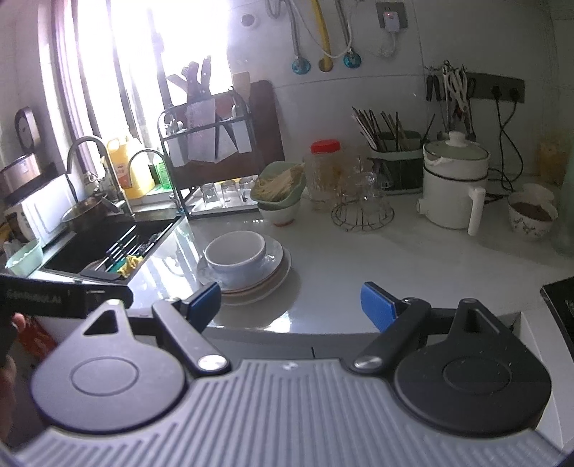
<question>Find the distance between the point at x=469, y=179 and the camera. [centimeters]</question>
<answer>47.7 cm.</answer>
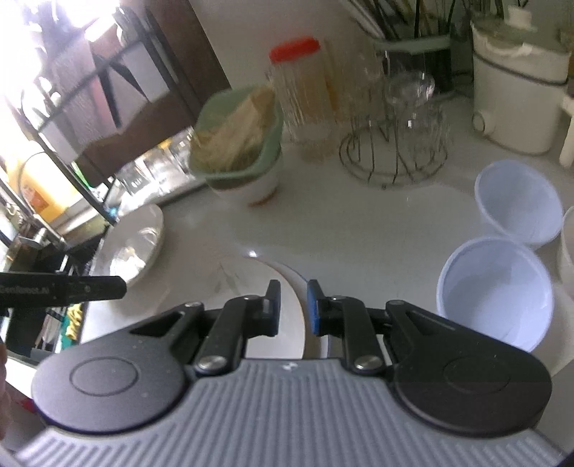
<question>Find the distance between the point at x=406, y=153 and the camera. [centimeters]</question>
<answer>36.7 cm.</answer>
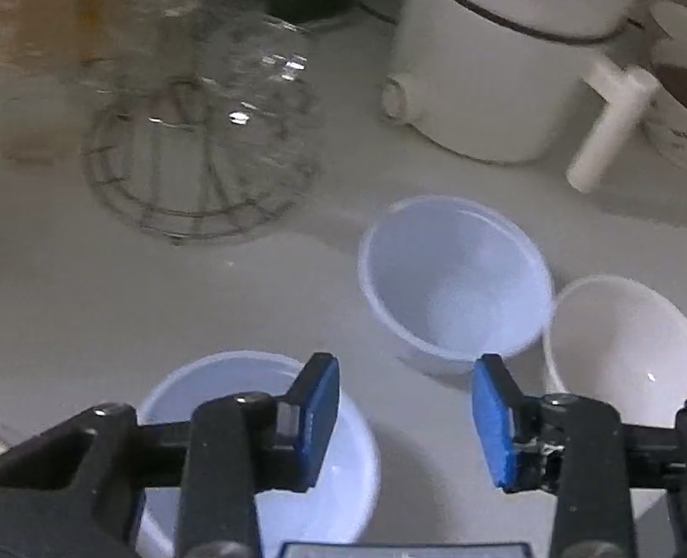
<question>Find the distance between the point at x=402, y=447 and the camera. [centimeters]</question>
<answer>35.7 cm.</answer>
